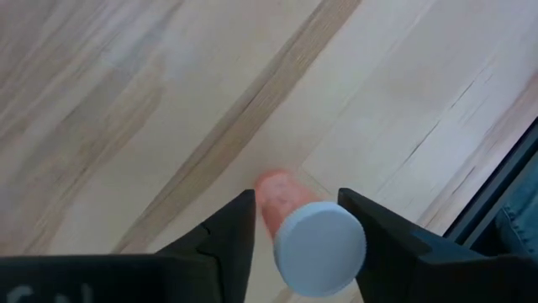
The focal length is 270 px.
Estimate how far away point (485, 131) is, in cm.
15.5
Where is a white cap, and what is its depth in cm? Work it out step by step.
Position in the image: (320, 239)
Edges: (279, 269), (362, 228)
Size in the image = √((362 − 279)² + (269 − 228)²) = 93 px
Actual size ≈ 2.4 cm
Depth = focal length × actual size ÷ size in the image = 270 × 2.4 ÷ 93 = 7.0 cm
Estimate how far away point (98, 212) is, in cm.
11.6
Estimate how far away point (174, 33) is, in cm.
11.3
